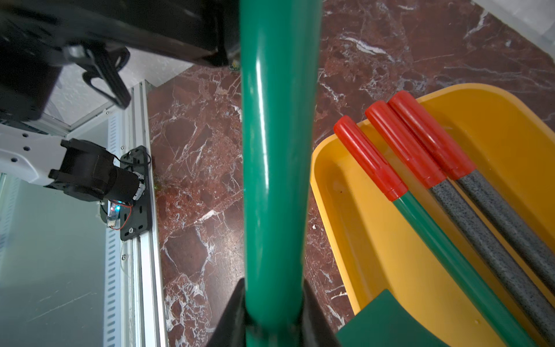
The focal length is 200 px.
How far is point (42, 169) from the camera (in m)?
0.272
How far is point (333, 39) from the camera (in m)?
0.415
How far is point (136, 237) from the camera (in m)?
0.400
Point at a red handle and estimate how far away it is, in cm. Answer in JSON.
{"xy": [351, 136], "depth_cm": 23.9}
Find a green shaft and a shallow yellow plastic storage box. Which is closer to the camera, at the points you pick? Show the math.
Green shaft: at (480, 294), depth ≈ 19.5 cm
Shallow yellow plastic storage box: at (384, 258), depth ≈ 26.7 cm
Compare the depths: 19.5 < 26.7
Closer to the camera: green shaft
